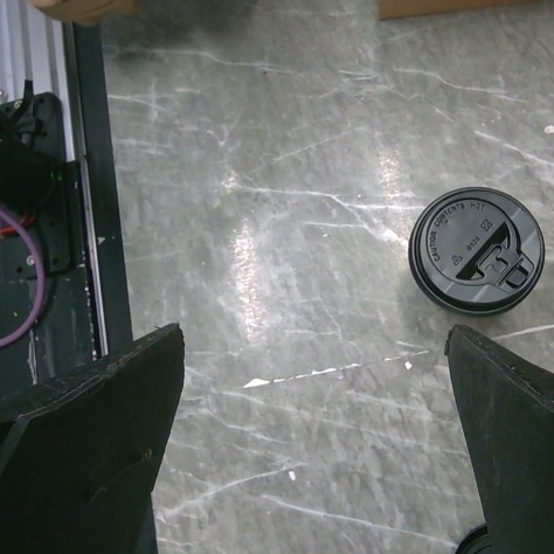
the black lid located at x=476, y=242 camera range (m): 0.308
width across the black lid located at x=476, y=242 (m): 0.086
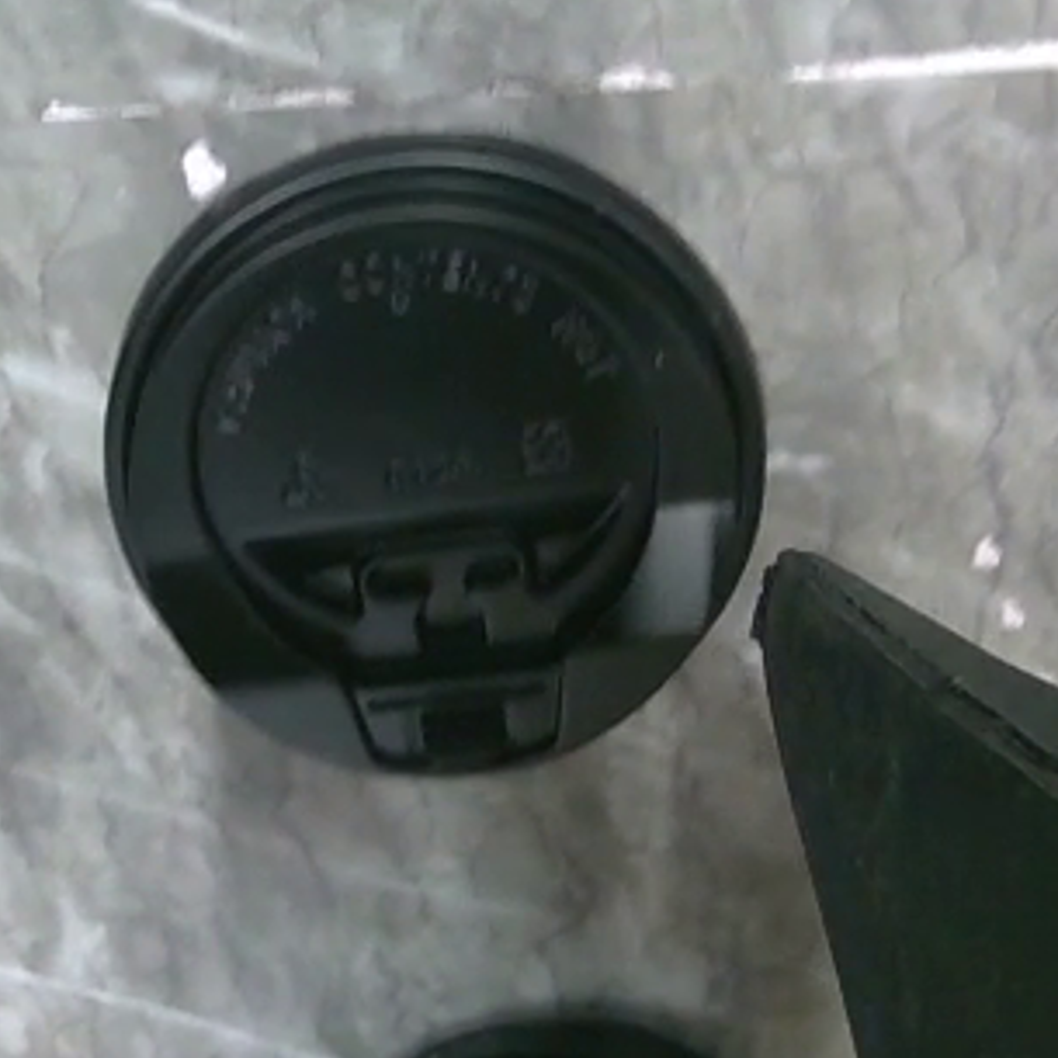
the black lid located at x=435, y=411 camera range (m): 0.171
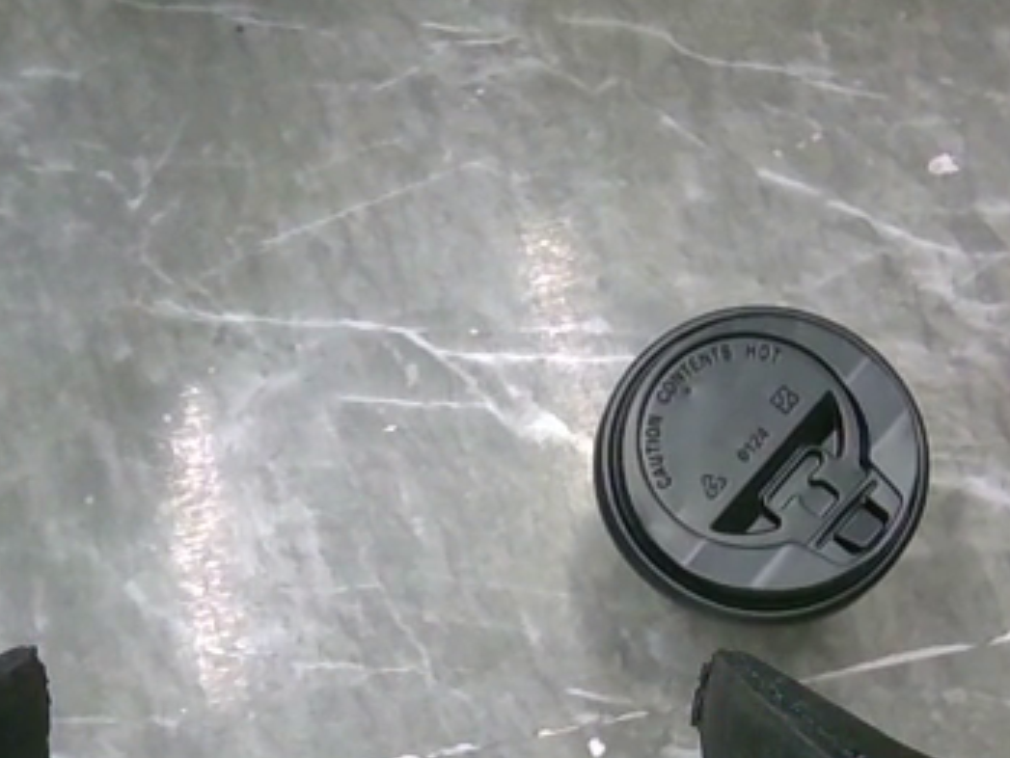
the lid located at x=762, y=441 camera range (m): 0.310
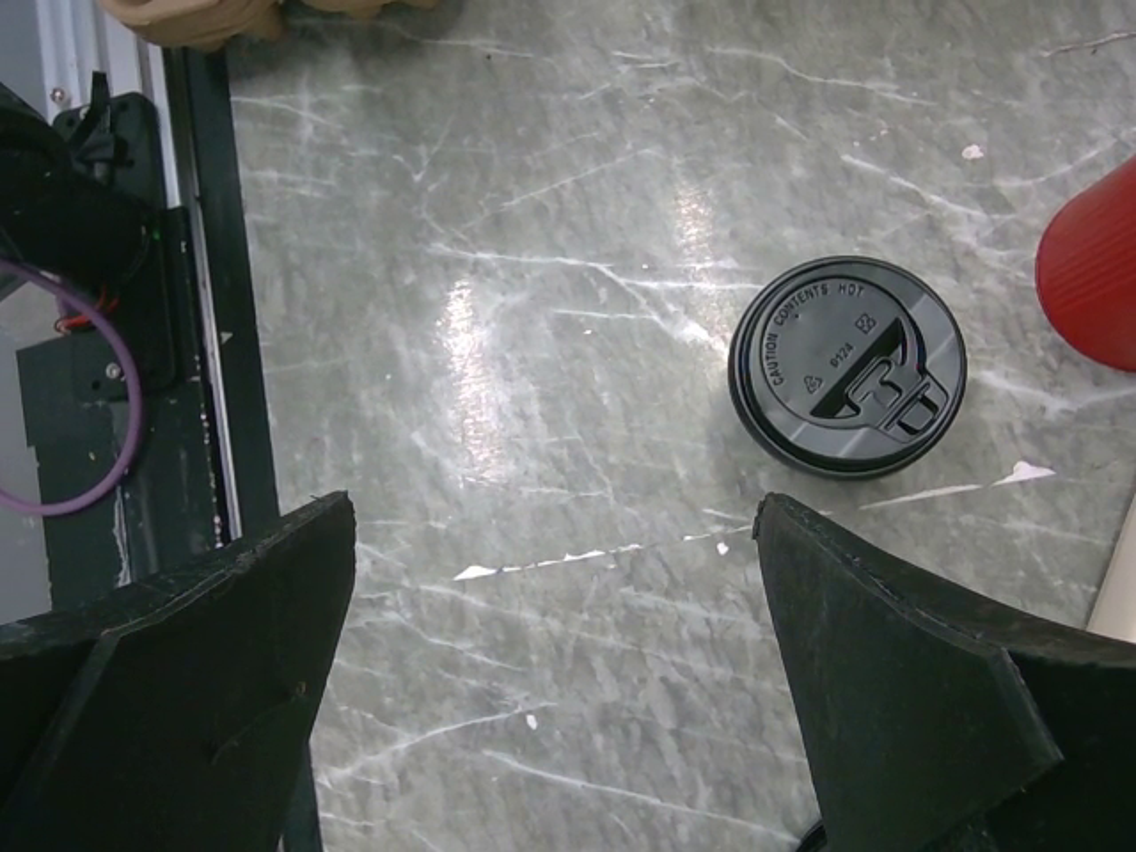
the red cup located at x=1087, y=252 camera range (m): 0.327
